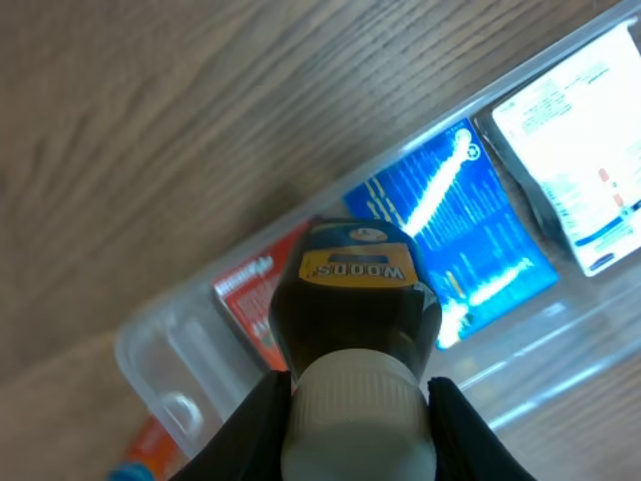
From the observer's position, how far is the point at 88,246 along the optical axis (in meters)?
0.299

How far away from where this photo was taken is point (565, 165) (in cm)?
21.5

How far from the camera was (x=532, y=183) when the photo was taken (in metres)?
0.223

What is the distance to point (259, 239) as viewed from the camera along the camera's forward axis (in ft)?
0.944

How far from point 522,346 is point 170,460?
255 mm

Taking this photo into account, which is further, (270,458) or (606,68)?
(606,68)

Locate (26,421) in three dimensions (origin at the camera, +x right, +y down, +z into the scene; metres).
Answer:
(-0.212, 0.131, 0.331)

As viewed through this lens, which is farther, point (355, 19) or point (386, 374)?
point (355, 19)

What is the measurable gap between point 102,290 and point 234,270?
111mm

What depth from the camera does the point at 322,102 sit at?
0.878 ft

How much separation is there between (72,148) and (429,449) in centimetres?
29.0

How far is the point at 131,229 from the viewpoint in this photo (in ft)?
0.964

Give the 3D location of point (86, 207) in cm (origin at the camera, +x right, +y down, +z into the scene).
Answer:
(-15.1, -2.1, 29.3)

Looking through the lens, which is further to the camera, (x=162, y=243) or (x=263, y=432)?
(x=162, y=243)

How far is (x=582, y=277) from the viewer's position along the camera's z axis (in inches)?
10.86

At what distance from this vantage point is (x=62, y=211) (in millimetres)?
295

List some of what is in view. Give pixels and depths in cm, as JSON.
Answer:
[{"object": "blue box", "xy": [470, 229], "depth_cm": 23.4}, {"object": "red box", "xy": [246, 289], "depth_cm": 25.4}, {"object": "container", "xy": [156, 361], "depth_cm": 31.2}, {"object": "white cap", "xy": [358, 417], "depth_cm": 7.6}]

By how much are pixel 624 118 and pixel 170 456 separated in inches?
13.73
